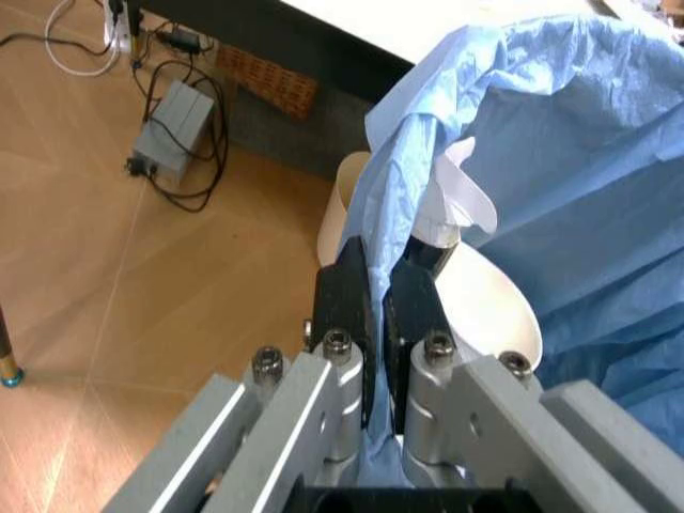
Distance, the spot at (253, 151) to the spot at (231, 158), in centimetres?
About 7.9 centimetres.
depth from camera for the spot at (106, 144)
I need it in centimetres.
About 95.3 centimetres.
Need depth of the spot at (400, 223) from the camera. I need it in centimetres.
About 11.7 centimetres.
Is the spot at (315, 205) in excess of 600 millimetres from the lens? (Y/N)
Y.
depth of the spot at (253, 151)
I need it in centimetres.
About 113.4 centimetres.
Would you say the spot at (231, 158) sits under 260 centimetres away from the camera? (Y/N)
Y.
